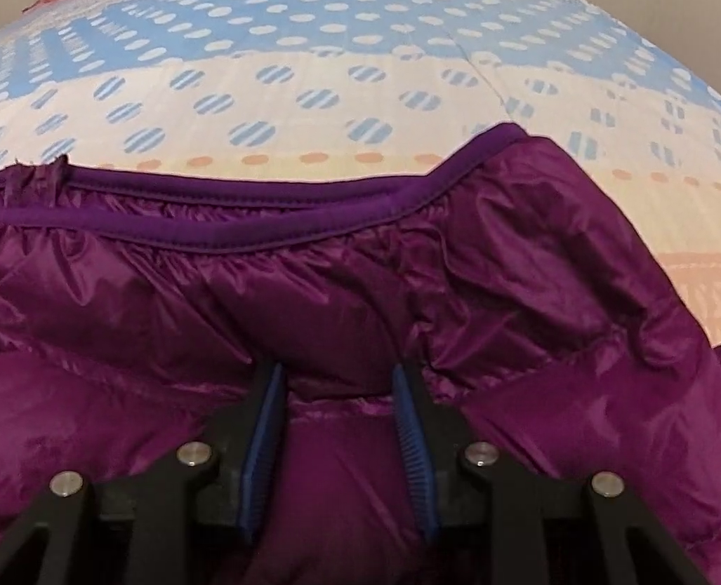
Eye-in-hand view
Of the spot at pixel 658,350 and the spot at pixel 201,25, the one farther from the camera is the spot at pixel 201,25.
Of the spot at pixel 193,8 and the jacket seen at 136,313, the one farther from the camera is the spot at pixel 193,8.
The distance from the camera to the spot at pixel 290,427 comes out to 0.106 m.
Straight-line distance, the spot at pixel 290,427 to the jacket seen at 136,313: 0.052 m.
